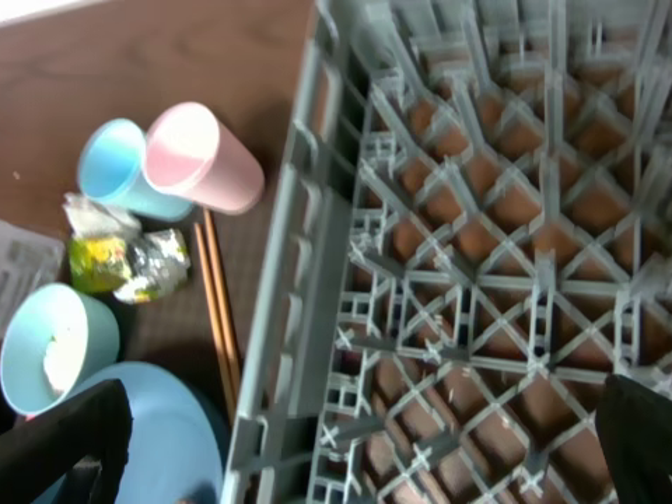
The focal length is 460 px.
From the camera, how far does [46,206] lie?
0.58 m

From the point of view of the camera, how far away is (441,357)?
30.1 cm

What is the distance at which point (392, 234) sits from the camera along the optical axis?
358mm

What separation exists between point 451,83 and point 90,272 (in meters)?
0.39

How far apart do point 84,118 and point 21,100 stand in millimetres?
163

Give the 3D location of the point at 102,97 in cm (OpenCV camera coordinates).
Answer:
(-29.4, -19.6, 59.3)

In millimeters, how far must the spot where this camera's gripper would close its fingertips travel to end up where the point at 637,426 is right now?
51

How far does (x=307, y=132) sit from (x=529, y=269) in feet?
0.59

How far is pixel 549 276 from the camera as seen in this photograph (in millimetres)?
290

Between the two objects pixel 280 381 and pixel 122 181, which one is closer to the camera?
pixel 280 381

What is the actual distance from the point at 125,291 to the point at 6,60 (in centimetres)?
55.2

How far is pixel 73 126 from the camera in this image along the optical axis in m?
0.60

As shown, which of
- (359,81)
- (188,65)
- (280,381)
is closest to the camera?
(280,381)

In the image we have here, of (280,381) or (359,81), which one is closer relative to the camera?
(280,381)

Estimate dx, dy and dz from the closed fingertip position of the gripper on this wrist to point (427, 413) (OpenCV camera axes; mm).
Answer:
(10, -6, -16)

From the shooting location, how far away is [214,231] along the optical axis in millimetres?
445

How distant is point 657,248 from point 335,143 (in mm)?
231

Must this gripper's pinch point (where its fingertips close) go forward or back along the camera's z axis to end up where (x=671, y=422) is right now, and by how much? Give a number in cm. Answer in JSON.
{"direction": "back", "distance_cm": 2.3}

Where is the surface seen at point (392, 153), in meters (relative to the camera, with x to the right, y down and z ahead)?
(0.047, -0.081, 0.369)

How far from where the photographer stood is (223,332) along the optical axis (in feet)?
1.34

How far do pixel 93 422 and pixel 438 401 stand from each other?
0.26 metres

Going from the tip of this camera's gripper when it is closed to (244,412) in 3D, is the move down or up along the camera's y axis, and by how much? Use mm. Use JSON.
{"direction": "down", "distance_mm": 60}

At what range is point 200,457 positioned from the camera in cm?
38.8

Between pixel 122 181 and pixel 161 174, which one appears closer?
pixel 161 174

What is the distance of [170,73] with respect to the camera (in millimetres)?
545

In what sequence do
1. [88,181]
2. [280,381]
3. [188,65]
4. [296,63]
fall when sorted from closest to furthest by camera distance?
1. [280,381]
2. [88,181]
3. [296,63]
4. [188,65]

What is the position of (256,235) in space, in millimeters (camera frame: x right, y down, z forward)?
(-71, -15, 422)
